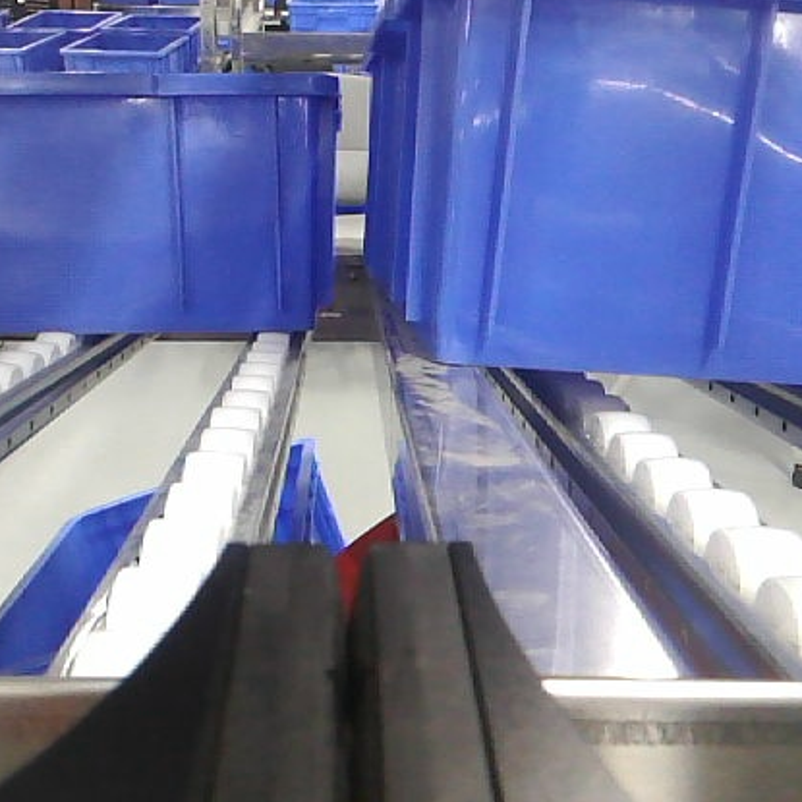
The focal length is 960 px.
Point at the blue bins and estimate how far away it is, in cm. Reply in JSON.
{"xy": [84, 200], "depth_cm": 61.5}
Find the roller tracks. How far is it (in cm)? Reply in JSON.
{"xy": [700, 505], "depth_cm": 31.8}
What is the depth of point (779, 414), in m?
0.482
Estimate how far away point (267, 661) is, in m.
0.083
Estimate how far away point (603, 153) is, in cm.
40.7
